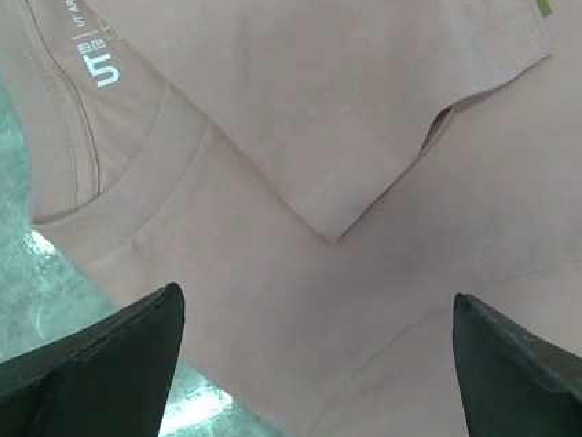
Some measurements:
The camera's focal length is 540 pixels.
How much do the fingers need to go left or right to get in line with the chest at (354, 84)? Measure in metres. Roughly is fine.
Right 0.01 metres.
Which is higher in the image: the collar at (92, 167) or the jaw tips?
The collar at (92, 167).
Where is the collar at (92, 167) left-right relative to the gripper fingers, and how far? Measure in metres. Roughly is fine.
Left 0.10 metres.
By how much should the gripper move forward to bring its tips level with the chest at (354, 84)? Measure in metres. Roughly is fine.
0.13 metres.
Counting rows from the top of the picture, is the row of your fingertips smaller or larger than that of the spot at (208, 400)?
Smaller.
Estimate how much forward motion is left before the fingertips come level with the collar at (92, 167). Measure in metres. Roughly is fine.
0.09 metres.
